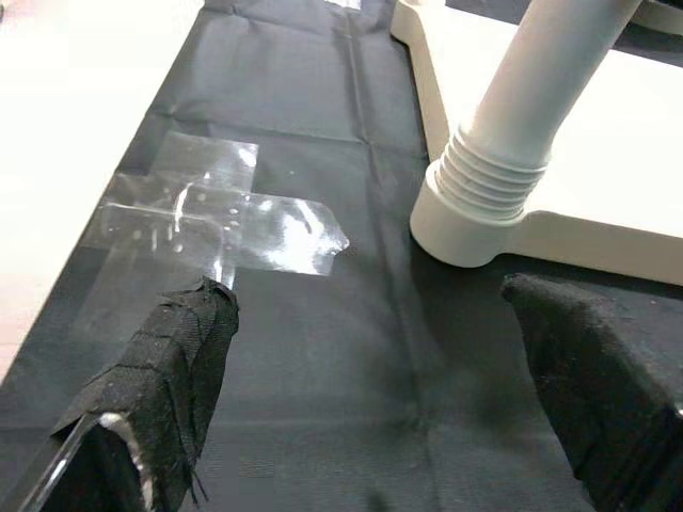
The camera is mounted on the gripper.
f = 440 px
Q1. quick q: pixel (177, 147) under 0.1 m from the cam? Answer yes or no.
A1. No.

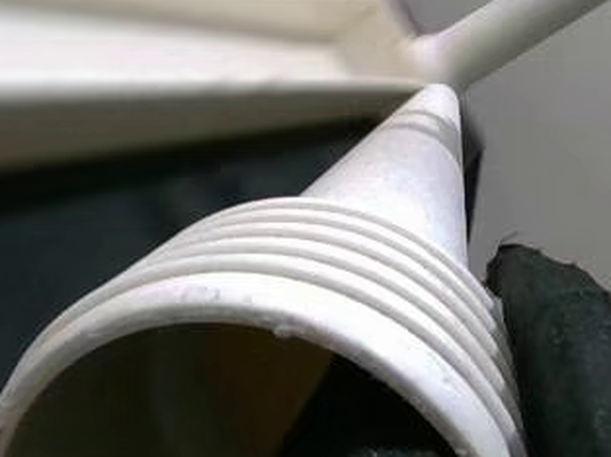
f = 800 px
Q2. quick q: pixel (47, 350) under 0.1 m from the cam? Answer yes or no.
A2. Yes.

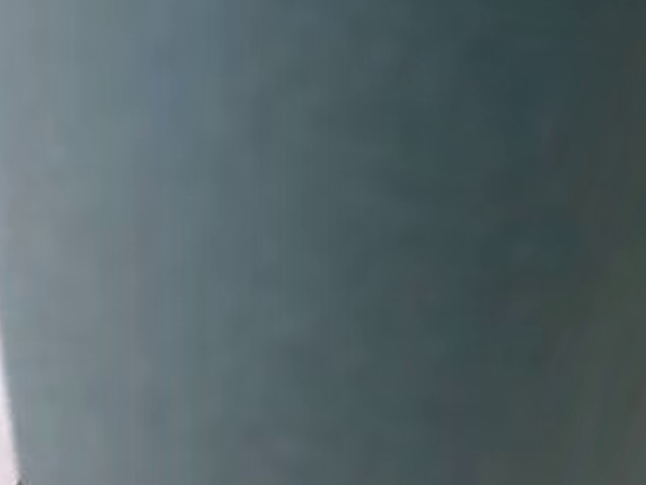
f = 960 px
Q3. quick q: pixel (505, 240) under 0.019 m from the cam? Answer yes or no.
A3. No.

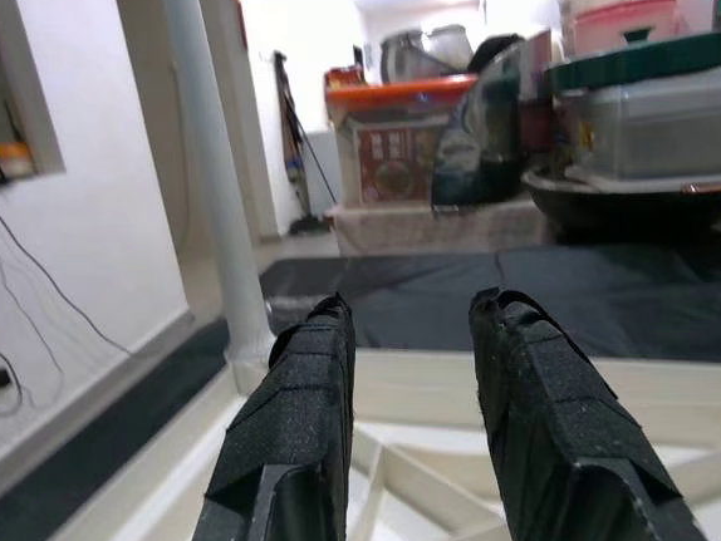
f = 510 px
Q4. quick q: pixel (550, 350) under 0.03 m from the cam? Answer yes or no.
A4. No.

